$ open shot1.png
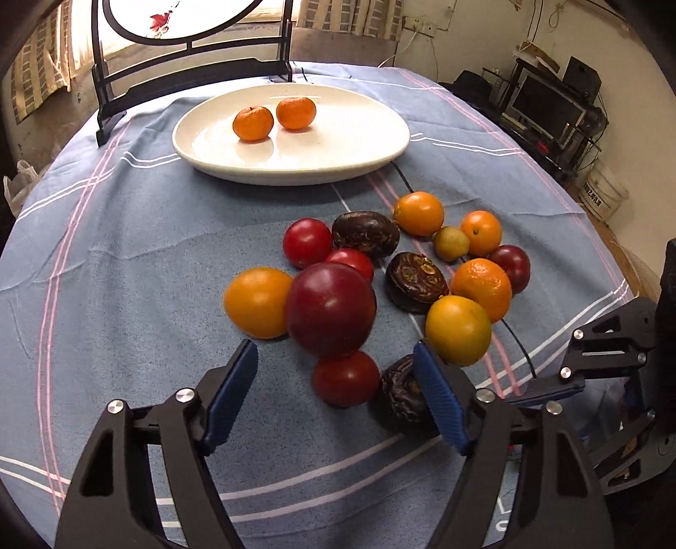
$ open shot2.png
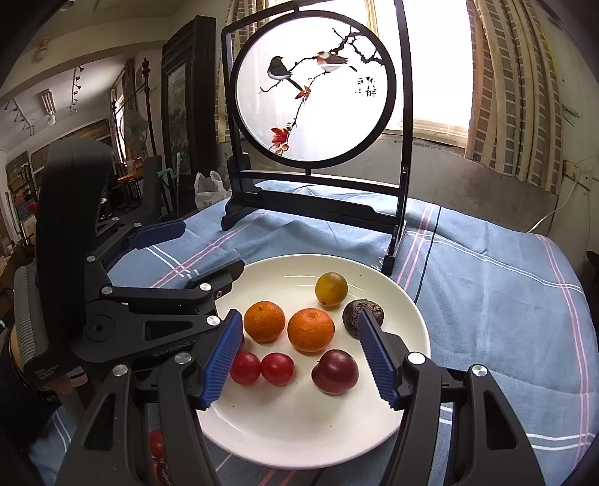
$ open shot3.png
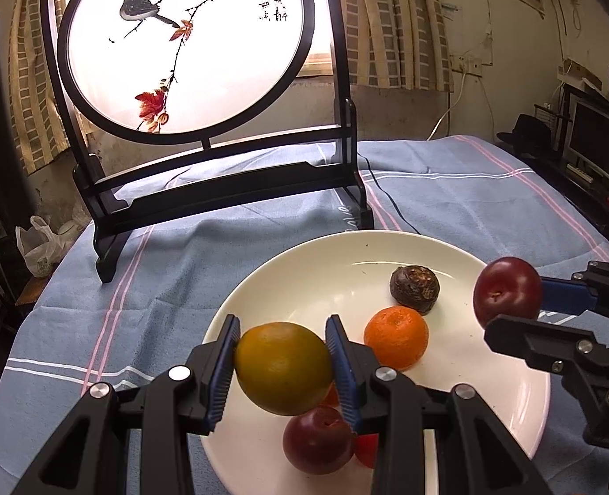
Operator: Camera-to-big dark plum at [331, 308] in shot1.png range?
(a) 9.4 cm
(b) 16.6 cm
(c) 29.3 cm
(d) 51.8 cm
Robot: a
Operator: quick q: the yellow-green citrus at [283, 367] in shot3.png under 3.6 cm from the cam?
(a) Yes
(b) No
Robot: b
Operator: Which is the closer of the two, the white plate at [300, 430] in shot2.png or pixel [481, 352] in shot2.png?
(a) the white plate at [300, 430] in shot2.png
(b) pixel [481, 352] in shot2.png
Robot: a
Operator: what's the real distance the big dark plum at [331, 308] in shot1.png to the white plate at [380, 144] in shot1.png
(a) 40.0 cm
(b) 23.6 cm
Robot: b
